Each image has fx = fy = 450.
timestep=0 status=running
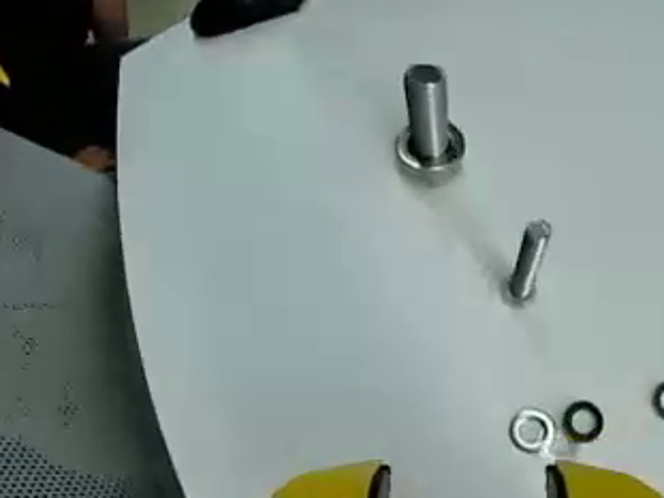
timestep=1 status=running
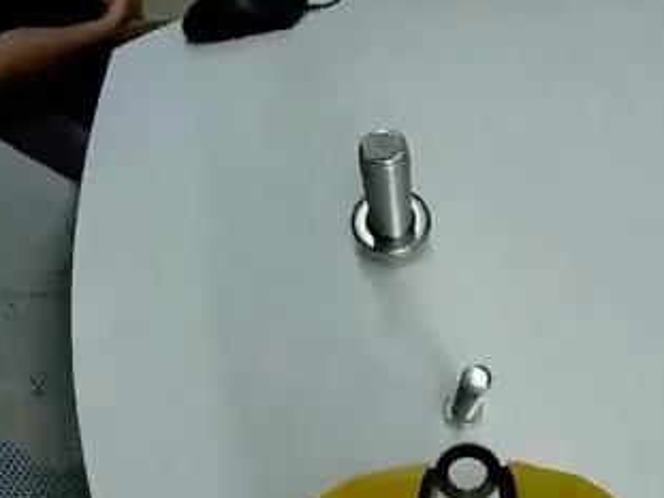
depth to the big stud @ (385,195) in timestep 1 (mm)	179
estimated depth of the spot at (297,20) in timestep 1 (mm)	339
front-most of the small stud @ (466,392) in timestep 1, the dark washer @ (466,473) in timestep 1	small stud
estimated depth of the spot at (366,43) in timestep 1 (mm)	312
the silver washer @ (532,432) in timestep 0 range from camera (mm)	166
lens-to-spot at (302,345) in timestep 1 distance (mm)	206
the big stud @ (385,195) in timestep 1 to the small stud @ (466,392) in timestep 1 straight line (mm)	83
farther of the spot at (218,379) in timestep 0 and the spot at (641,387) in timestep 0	spot at (218,379) in timestep 0
